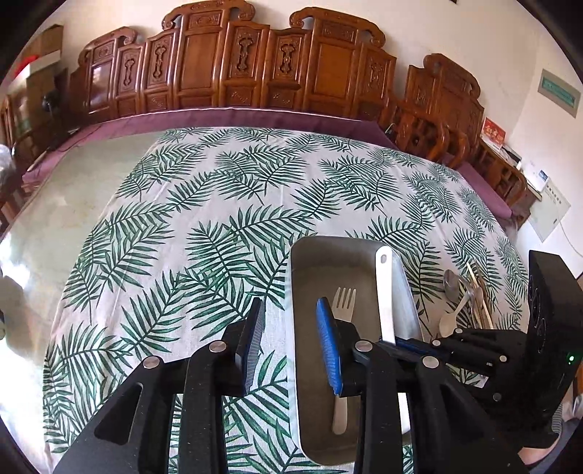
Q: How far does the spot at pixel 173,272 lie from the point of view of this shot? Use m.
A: 0.235
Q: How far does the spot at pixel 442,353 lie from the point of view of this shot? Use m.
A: 0.130
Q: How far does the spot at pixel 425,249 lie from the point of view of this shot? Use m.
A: 0.319
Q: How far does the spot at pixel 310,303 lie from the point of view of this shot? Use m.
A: 0.235
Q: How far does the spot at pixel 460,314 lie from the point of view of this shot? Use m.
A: 0.250
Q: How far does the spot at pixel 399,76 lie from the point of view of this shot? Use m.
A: 0.901
